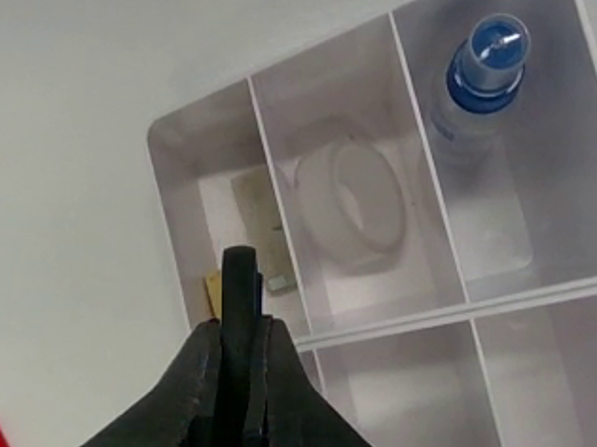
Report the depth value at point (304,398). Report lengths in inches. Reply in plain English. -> The distance between the lens and point (304,398) is 4.0in.
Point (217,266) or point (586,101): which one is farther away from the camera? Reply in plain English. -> Out of point (217,266) and point (586,101), the one further from the camera is point (217,266).
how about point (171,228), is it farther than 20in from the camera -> No
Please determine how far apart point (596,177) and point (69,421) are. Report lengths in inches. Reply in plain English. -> The actual distance between point (596,177) and point (69,421) is close to 10.2in.
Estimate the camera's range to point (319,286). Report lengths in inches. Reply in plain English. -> Point (319,286) has a depth from the camera of 11.9in.
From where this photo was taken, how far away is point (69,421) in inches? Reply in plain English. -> The z-distance from the camera to point (69,421) is 13.9in.
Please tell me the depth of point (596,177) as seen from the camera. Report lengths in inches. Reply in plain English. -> The camera is separated from point (596,177) by 8.7in.
